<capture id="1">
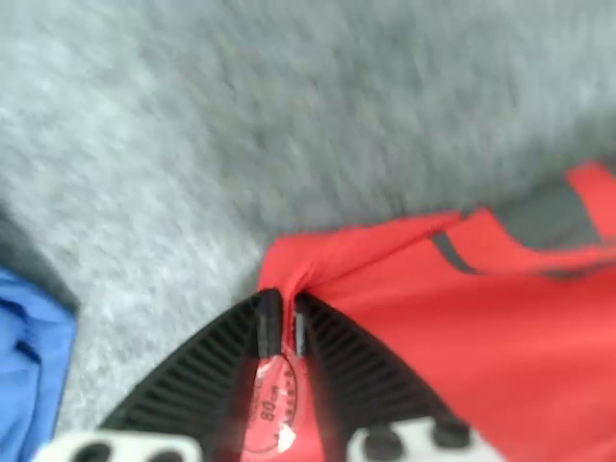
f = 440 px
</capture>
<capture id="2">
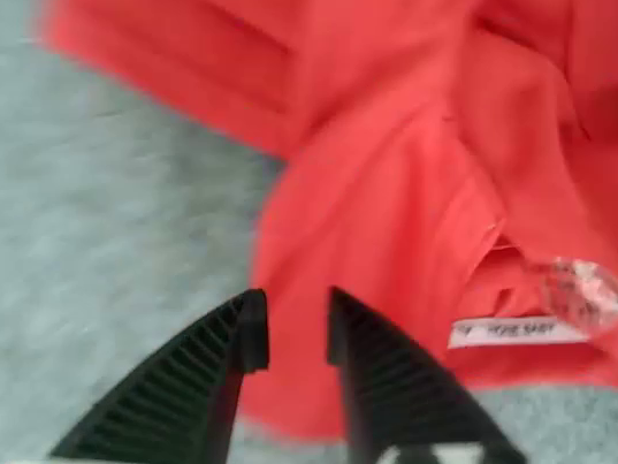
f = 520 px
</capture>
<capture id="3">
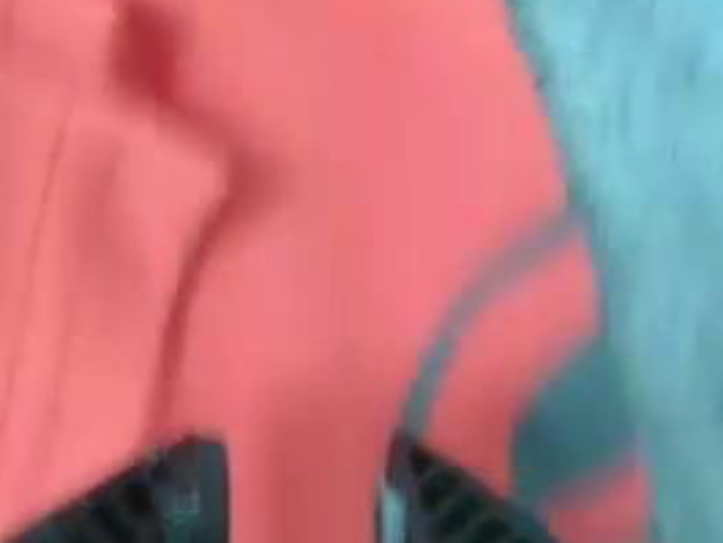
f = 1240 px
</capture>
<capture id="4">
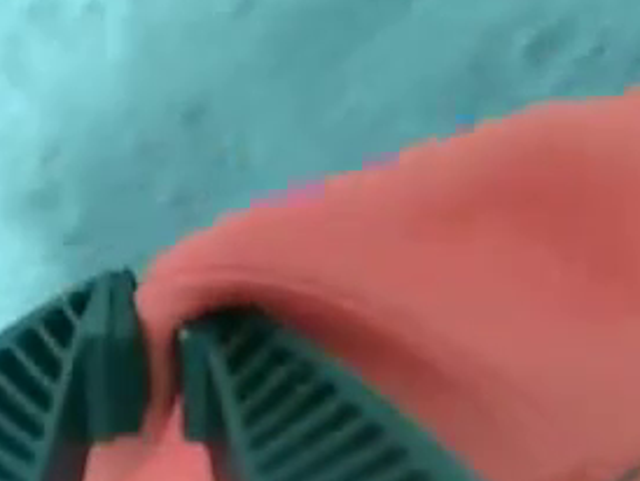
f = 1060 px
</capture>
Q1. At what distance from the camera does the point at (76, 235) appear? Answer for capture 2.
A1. Its depth is about 21.0 cm.

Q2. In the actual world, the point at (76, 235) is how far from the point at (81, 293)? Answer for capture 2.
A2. 2.6 cm or so.

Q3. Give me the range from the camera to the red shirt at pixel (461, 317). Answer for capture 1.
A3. 13.0 cm or so.

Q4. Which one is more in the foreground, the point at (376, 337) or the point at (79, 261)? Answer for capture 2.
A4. The point at (376, 337), it seems.

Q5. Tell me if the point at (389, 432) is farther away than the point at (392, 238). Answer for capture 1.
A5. No

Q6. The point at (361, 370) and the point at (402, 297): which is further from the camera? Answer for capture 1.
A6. The point at (402, 297) is further away.

